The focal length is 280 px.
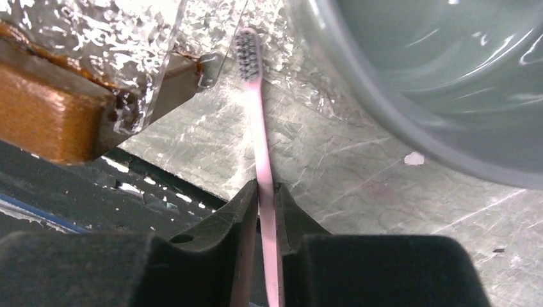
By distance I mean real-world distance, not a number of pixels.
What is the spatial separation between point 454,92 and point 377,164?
0.047 meters

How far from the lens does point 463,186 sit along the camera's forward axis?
0.141m

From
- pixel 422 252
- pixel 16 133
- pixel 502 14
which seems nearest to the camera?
pixel 422 252

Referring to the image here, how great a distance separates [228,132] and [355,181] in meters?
0.071

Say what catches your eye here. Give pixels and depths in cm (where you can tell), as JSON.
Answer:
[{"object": "pink toothbrush", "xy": [259, 121], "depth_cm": 13.4}, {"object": "clear glittery tray", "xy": [114, 32]}]

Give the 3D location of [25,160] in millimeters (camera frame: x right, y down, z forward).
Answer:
(-148, 5, 162)

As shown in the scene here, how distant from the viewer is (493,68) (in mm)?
116

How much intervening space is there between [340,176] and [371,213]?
30 mm

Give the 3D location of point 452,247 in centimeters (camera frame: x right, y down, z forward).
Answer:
(2.1, 1.1, 3.3)

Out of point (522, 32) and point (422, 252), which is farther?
point (522, 32)

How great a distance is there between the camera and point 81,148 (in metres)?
0.064

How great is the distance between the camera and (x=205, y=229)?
3.20 inches

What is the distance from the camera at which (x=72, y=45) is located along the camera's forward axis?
0.065m

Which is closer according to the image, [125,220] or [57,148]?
[57,148]

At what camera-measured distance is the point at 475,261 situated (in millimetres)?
160

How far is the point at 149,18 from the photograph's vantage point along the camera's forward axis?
6.2cm

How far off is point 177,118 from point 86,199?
84 mm

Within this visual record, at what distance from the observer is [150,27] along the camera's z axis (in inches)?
2.45
